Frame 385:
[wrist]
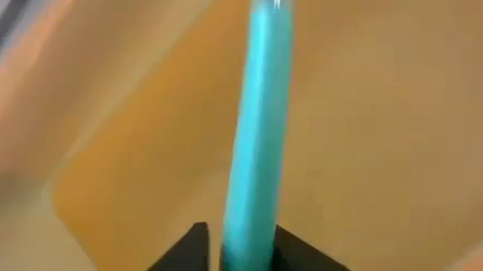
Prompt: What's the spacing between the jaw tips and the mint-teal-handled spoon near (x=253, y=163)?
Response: 3.2 cm

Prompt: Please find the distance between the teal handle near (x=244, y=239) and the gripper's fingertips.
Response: 2.4 cm

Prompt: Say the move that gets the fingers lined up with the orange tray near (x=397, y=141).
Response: Right: 7.1 cm, then up: 1.9 cm

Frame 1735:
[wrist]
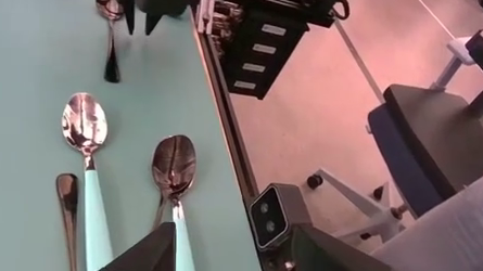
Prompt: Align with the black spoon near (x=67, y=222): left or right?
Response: Left

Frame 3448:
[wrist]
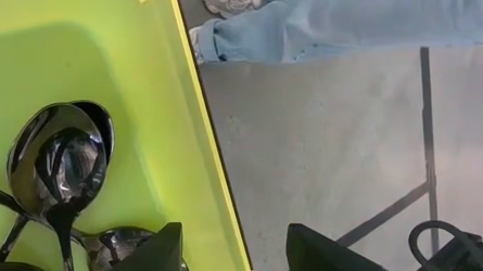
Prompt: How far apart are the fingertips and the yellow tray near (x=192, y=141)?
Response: 4.4 cm

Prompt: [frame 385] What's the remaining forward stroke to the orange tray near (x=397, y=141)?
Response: 4.8 cm

